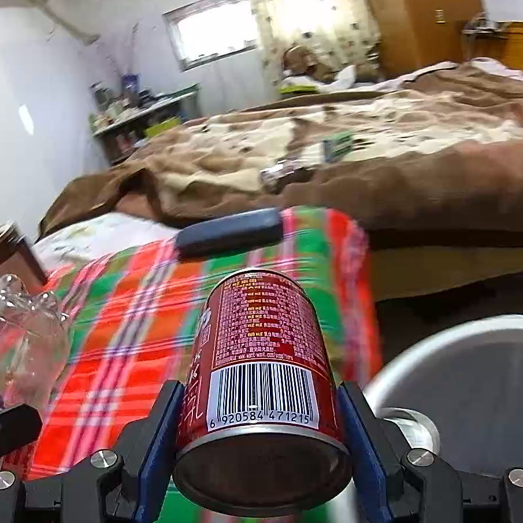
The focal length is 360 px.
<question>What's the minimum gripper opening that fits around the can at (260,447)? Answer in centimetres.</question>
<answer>4.6 cm</answer>
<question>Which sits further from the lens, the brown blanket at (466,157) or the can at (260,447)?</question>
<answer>the brown blanket</answer>
